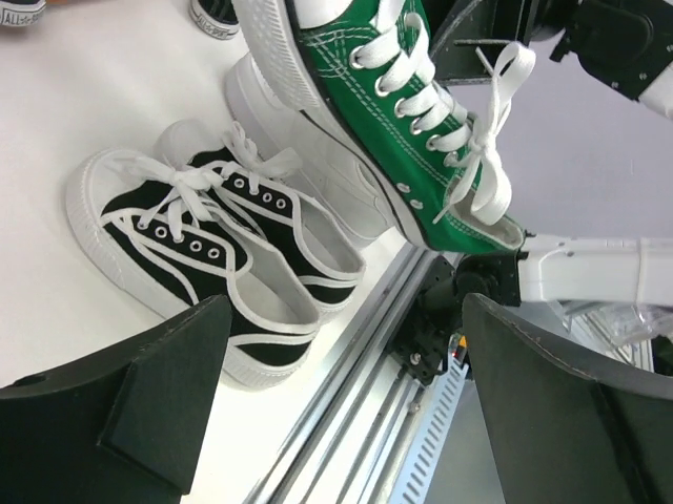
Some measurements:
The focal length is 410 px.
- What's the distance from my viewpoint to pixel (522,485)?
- The camera is 4 inches from pixel (522,485).
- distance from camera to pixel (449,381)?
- 20 inches from the camera.
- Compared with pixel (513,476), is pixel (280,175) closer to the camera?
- nope
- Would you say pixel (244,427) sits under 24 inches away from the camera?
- yep
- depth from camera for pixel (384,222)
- Its depth is about 18 inches.
